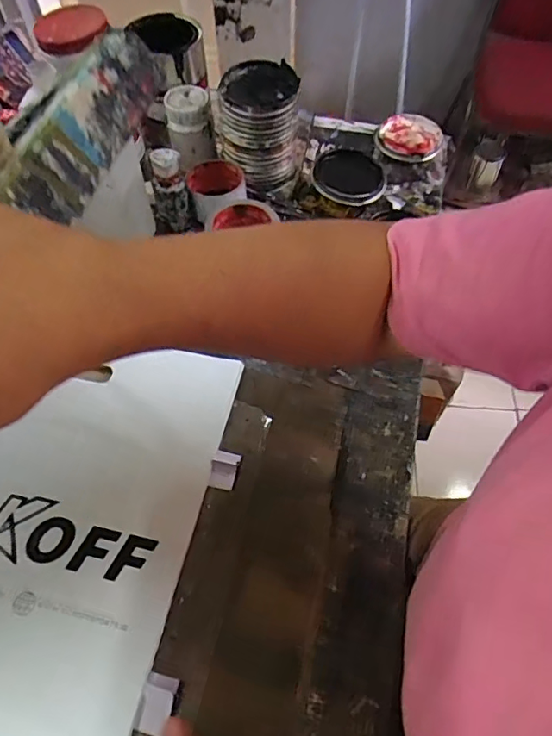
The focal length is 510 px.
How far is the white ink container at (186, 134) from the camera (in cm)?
72.4
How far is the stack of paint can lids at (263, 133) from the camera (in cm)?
69.9
